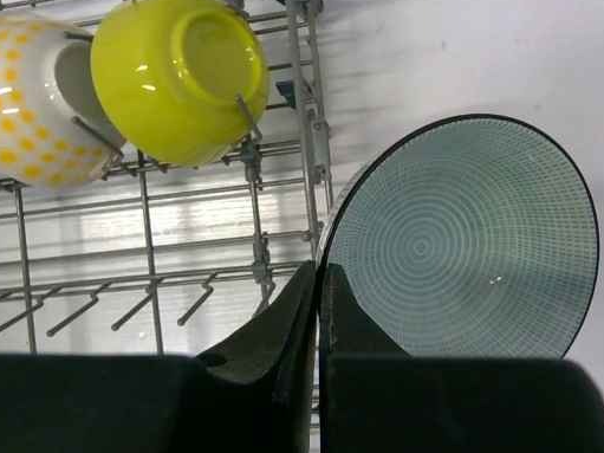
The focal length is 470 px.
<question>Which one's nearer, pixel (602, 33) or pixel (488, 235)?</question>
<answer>Pixel (488, 235)</answer>
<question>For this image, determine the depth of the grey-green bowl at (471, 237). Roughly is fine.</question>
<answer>Around 17 cm</answer>
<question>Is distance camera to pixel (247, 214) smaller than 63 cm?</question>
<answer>Yes</answer>
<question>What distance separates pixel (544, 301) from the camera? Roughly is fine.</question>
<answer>Around 16 cm</answer>
